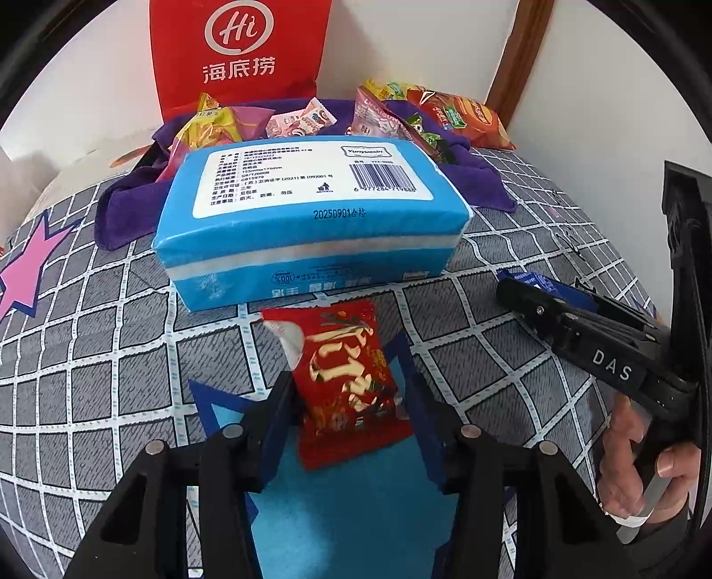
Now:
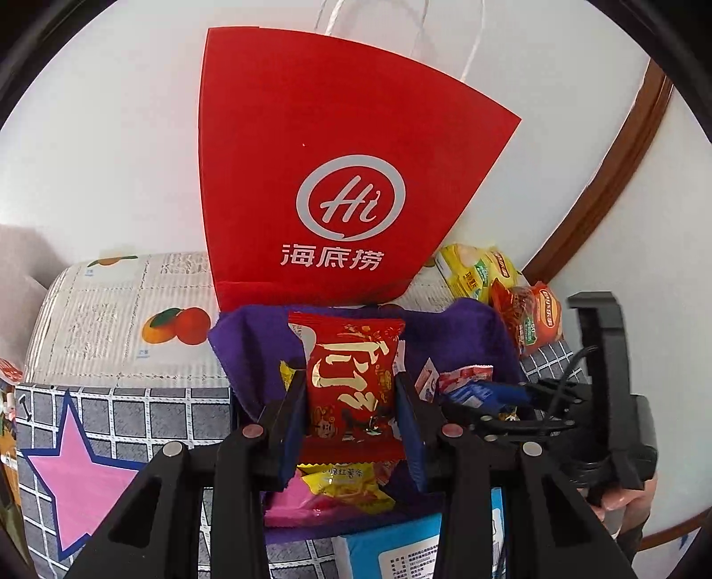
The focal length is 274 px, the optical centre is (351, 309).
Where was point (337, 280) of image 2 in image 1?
[248, 88]
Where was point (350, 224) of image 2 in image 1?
[241, 40]
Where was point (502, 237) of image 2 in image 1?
[430, 84]
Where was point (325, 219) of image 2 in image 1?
[225, 42]
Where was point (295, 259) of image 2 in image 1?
[213, 76]
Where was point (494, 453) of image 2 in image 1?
on the gripper
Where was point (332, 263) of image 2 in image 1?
[239, 73]
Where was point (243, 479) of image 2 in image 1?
on the gripper
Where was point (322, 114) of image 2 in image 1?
out of view
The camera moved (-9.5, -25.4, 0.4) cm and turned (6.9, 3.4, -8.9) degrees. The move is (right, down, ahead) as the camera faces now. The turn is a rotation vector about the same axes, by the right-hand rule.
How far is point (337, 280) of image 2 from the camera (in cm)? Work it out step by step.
In image 1: (248, 88)
Lens distortion: too large to triangulate
Estimated depth ≈ 27.9 cm
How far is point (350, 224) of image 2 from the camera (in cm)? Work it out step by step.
In image 1: (241, 40)
Lens distortion: too large to triangulate
Estimated depth ≈ 21.6 cm
